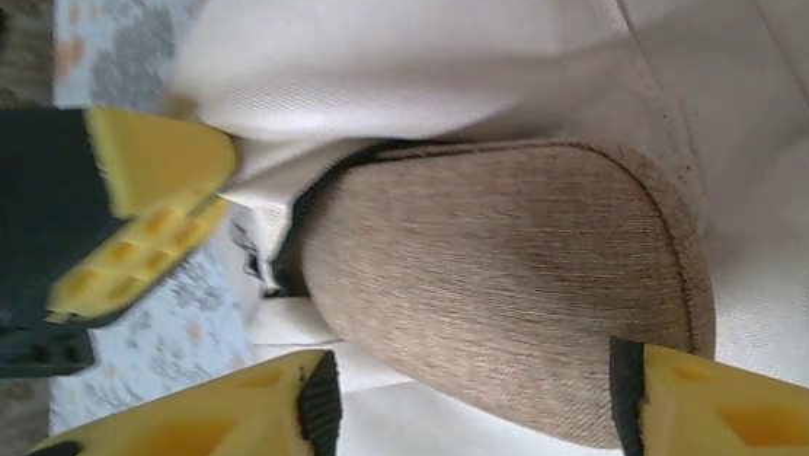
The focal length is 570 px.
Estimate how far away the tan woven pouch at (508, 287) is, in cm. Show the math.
True size: about 7.0 cm
Edge pixels: (466, 401), (563, 142)
Size in the image = sqrt((563 - 466)^2 + (401 - 142)^2) = 277 px
Distance from the camera = focal length * true size / size in the image = 570 * 7.0 / 277 = 14.4 cm
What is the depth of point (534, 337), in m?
0.126
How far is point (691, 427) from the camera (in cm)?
6.5
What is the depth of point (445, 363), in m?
0.143
